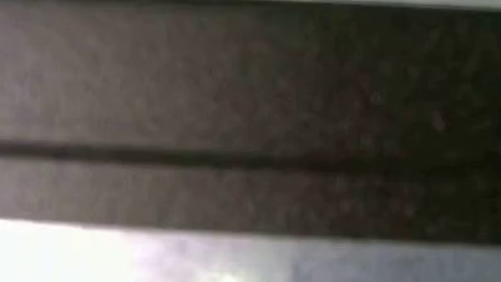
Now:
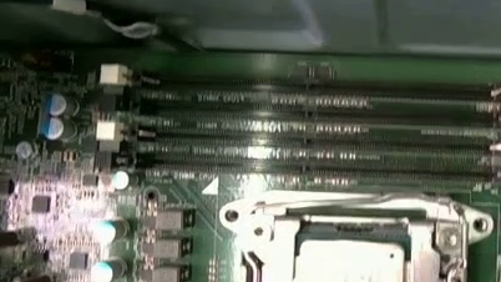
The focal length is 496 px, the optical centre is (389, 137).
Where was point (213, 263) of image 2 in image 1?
out of view
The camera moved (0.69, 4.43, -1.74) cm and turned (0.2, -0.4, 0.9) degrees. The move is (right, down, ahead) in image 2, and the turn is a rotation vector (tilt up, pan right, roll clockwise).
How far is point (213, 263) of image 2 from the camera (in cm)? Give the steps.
In image 1: out of view, so can't triangulate
Estimated depth ≈ 18.7 cm
